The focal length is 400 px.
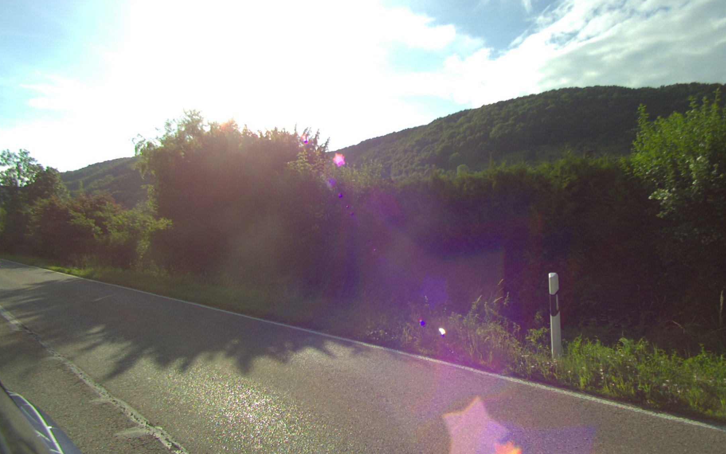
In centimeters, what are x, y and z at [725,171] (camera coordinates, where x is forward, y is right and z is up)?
(616, 559, 83)

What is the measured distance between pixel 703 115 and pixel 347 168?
8.41 metres

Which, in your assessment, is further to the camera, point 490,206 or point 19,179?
point 19,179

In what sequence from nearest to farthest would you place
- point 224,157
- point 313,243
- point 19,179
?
point 313,243
point 224,157
point 19,179

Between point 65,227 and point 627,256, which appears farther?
point 65,227

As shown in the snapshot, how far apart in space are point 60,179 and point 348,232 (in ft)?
212

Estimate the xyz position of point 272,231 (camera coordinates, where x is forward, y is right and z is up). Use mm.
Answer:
(12910, -2943, -145)

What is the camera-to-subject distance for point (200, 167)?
16.5 metres

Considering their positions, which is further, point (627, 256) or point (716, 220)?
point (627, 256)

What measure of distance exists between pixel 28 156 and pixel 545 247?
224 feet

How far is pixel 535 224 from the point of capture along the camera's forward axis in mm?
8370

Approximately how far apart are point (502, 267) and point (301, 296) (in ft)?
18.2

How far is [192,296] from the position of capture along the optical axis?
370 inches

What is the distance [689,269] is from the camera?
7.10 m

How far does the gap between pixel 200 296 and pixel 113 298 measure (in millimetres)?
2105

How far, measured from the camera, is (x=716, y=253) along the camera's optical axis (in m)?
6.60

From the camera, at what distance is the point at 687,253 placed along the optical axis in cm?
657

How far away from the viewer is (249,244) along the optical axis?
15.7 m

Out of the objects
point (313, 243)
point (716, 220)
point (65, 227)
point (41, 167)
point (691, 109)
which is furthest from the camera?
point (41, 167)

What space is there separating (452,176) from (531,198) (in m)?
2.24

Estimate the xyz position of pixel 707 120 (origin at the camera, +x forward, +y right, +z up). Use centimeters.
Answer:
(630, 544, 164)

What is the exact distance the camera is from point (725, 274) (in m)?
6.48

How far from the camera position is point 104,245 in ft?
72.6
